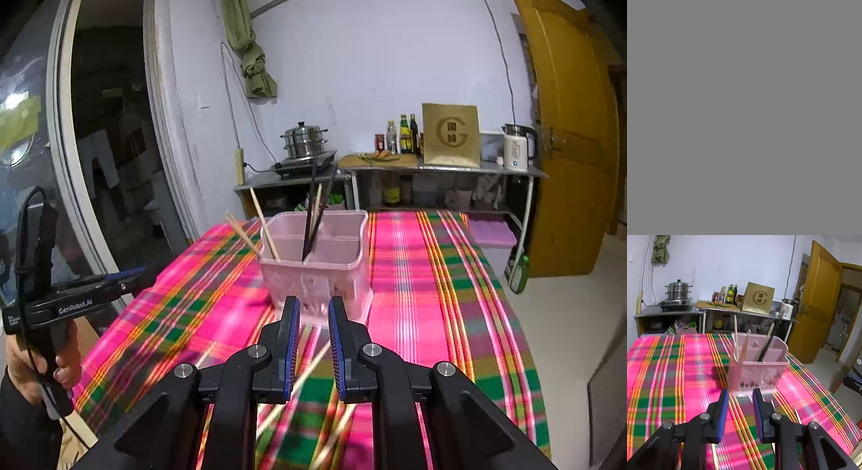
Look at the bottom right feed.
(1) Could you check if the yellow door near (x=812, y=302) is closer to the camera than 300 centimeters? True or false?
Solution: True.
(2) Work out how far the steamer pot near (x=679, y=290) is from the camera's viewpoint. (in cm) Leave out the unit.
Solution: 101.9
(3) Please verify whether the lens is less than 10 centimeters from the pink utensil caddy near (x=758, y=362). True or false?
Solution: False.
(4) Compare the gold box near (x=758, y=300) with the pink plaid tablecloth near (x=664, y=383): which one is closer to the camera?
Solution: pink plaid tablecloth
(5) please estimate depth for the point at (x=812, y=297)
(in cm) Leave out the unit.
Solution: 138.6
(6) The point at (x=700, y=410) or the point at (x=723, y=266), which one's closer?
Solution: point at (x=700, y=410)
